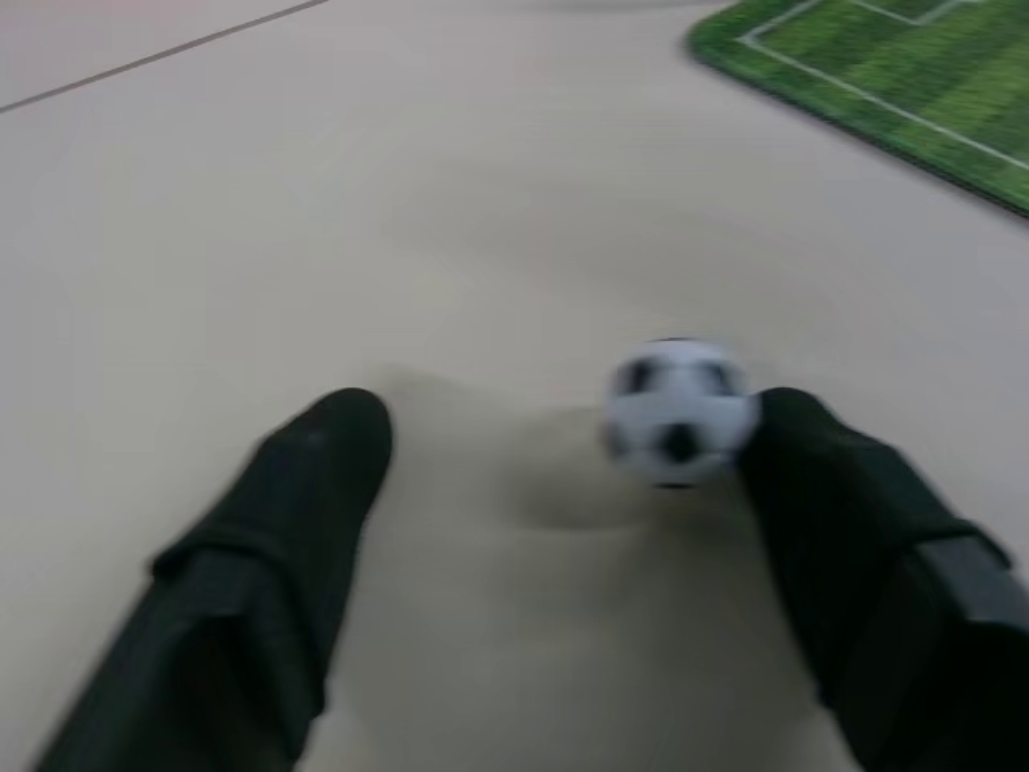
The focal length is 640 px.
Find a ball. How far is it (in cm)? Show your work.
Location: (677, 412)
Edges: (620, 461), (731, 365)
Size in the image = sqrt((731 - 620)^2 + (461 - 365)^2) = 147 px
Actual size ≈ 2.1 cm
Depth = focal length * actual size / size in the image = 640 * 2.1 / 147 = 9.1 cm
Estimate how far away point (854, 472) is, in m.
0.073
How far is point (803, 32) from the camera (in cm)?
20.2
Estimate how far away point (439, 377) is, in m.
0.123
